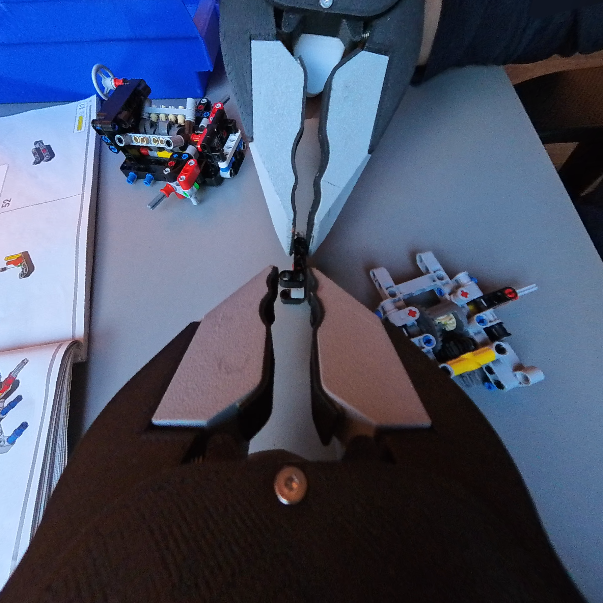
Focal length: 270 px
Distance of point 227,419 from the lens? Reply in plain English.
6.6cm or so.
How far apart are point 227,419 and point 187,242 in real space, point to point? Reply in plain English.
Approximately 16.5cm.
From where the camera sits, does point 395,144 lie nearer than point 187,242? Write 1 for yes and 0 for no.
0
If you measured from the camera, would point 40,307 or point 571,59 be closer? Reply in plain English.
It's point 40,307.
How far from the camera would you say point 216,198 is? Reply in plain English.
Roughly 21.3cm from the viewpoint.
